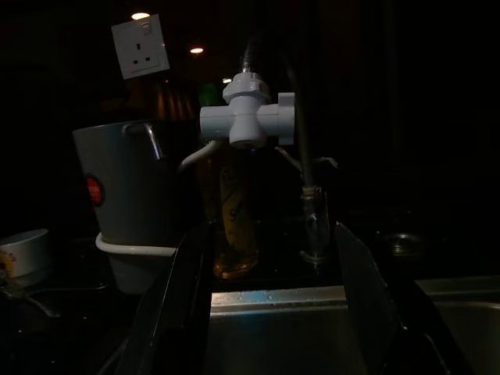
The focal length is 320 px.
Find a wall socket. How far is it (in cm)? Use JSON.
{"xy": [141, 44], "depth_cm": 50.0}
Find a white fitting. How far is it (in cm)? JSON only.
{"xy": [248, 122], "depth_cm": 26.5}
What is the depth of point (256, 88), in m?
0.263
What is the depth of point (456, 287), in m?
0.374
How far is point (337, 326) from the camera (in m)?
0.392
